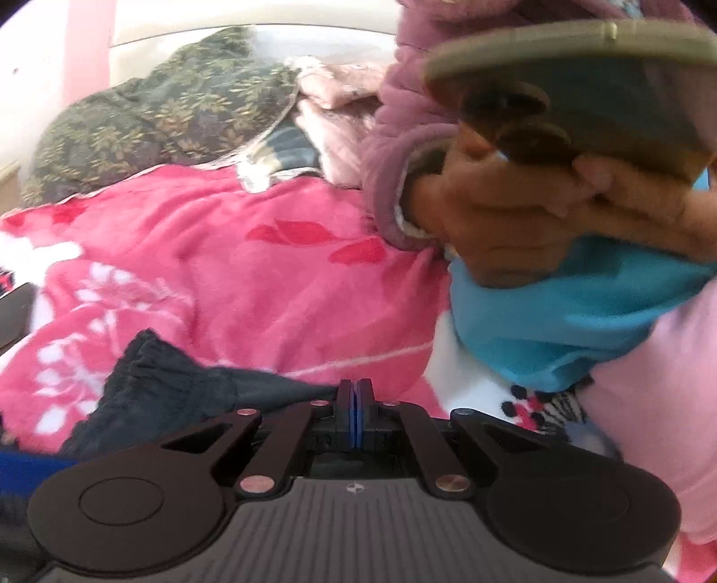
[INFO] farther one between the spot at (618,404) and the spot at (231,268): The spot at (231,268)
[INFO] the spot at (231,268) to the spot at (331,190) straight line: 16.4 cm
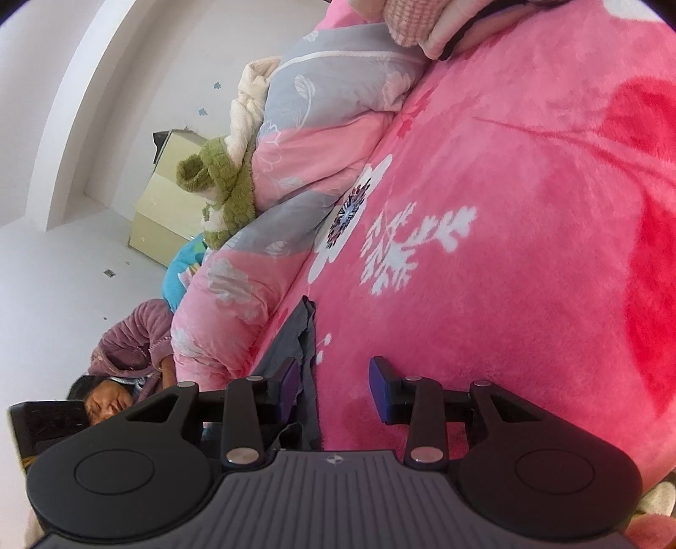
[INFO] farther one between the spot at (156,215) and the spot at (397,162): The spot at (156,215)
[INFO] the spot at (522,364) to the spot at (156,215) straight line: 252.8 cm
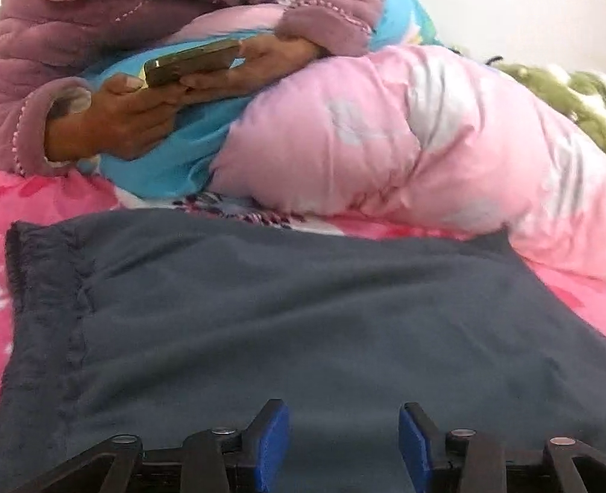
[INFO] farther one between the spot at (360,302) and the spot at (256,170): The spot at (256,170)
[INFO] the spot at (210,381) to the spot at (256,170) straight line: 26.4 cm
